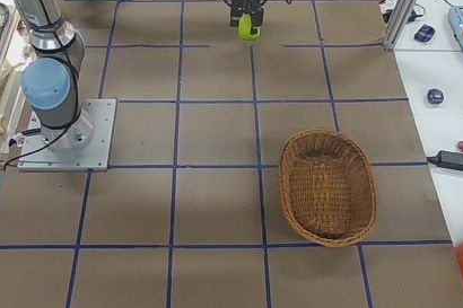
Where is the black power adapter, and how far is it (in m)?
(445, 159), 1.257 m
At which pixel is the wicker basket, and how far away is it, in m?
(328, 181), 1.136 m
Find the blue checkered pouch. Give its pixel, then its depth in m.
(426, 33), 1.522 m
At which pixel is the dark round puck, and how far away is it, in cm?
(434, 96), 138.7 cm
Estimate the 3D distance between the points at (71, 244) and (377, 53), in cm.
113.4
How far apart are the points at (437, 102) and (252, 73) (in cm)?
62.6
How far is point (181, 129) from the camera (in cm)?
124.8
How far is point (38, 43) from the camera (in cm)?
107.4
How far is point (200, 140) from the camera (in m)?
1.230
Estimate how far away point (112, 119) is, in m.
1.254
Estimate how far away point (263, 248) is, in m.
1.058
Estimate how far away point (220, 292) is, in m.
1.004
